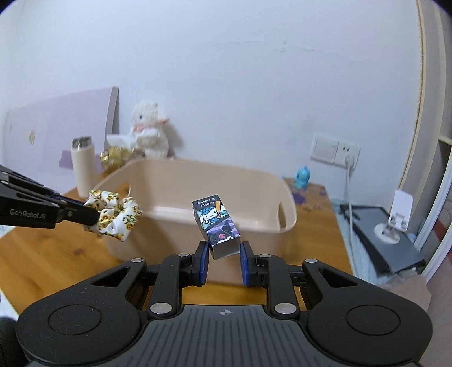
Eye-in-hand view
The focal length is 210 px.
Can you estimate how wide the small cartoon-printed box actually is? No need to be exact.
That'd be about 1 in.
Camera-to-blue figurine seen at (302, 177) range? No need to be exact.
25 in.
Which would the camera see as farther away: the small cartoon-printed box or the beige tub?
The beige tub is the more distant one.
